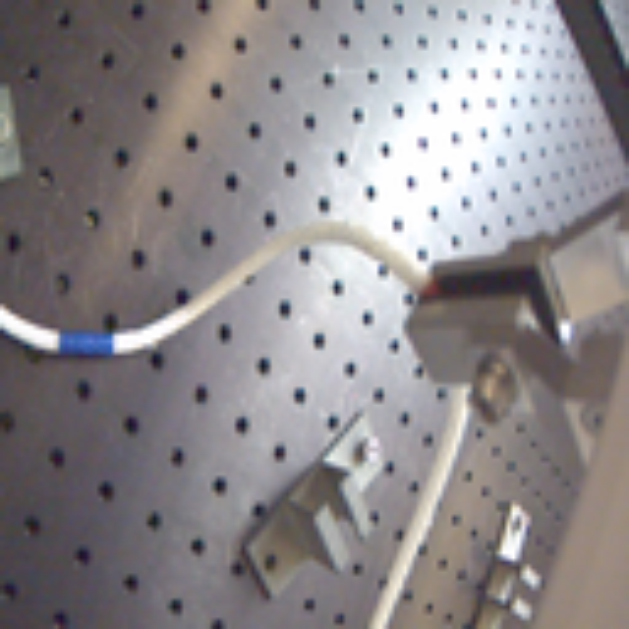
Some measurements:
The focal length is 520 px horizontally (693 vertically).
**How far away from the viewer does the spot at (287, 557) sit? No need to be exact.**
It's roughly 26cm from the lens.

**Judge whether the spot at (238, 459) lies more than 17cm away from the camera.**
yes

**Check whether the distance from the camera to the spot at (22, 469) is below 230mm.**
yes

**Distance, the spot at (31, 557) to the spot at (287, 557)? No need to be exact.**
Roughly 13cm in a straight line.

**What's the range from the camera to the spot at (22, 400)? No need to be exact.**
Looks like 19cm.

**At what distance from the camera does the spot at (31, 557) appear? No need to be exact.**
The camera is 19cm from the spot at (31, 557).

